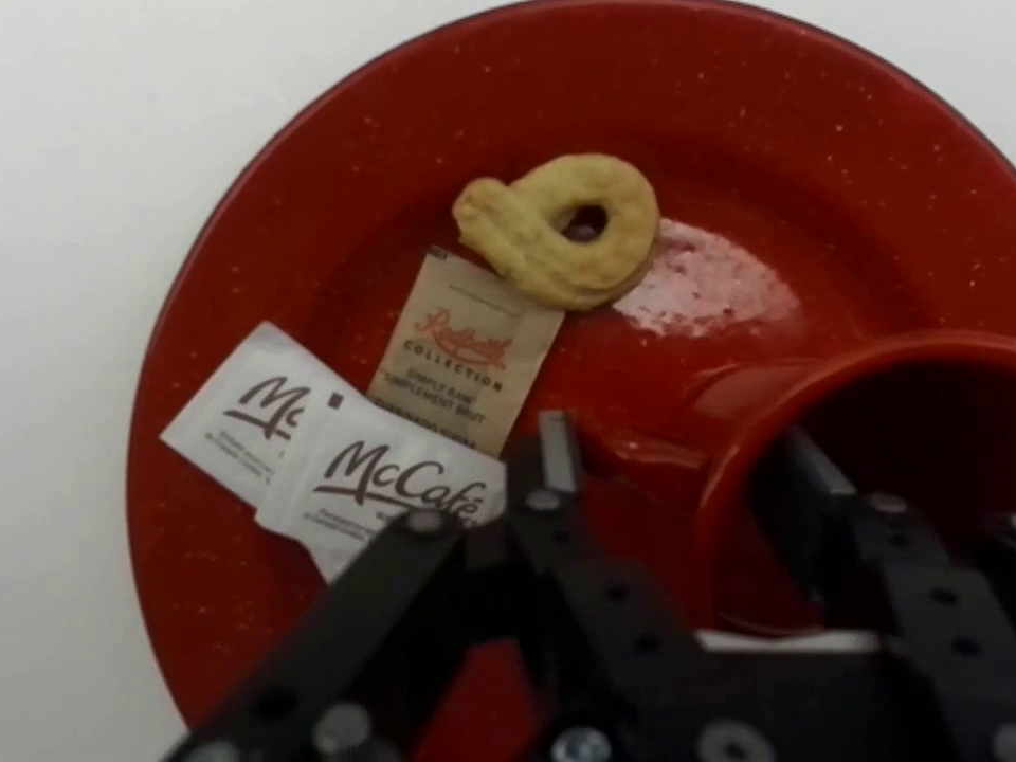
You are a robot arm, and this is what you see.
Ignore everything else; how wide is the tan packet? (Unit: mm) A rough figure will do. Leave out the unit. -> 42
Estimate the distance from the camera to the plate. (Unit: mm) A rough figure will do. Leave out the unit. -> 214
